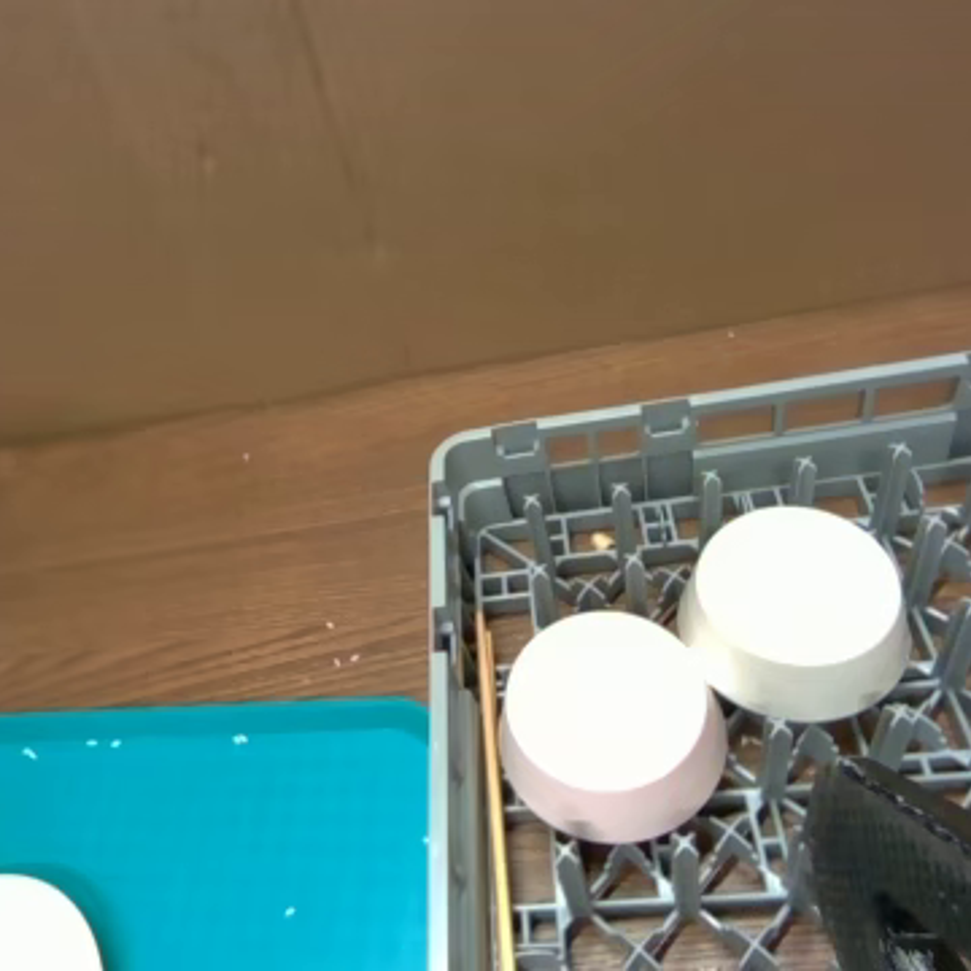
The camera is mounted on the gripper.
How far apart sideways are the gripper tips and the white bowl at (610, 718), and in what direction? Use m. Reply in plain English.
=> Around 0.102 m to the right.
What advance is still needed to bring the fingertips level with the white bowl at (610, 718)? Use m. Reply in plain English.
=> 0.268 m more.
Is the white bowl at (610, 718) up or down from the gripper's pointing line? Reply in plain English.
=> Move the gripper down.
